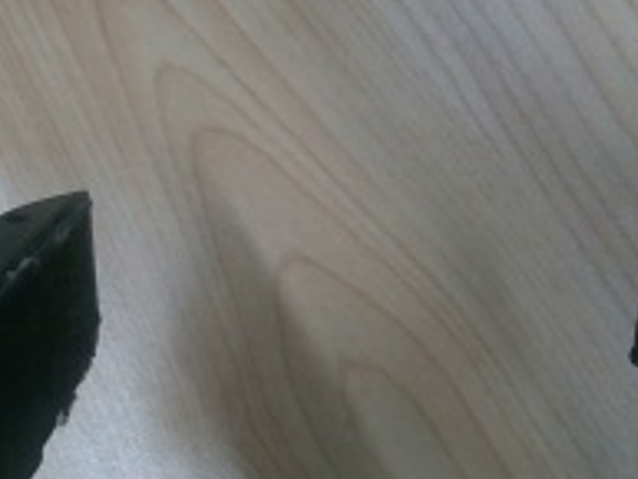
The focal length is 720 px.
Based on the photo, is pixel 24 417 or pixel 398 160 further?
pixel 398 160

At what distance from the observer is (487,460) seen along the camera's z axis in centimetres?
12.6

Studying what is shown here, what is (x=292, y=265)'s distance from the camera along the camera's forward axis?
132mm

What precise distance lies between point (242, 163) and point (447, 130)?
3.9 centimetres

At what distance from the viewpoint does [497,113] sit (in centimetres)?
13.5

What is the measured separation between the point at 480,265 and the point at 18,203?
8.7 cm

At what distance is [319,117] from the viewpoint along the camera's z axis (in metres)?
0.14

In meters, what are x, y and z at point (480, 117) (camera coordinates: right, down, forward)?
(0.030, -0.023, 0.135)

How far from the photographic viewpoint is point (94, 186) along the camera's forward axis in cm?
13.5

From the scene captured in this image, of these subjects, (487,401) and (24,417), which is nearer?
(24,417)

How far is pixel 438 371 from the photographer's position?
0.422ft

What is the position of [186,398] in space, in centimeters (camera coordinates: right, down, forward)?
(-2.4, 2.8, 12.9)

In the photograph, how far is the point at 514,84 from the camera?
136 mm

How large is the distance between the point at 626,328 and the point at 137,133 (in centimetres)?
9.6

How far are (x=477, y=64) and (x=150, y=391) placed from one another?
0.09 metres

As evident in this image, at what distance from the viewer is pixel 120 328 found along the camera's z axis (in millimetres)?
131

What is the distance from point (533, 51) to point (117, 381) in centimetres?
9.9

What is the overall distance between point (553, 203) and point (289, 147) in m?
0.05

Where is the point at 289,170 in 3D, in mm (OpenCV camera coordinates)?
(-6, -13, 134)

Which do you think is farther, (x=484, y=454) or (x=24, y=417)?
(x=484, y=454)

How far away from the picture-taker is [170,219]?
134mm
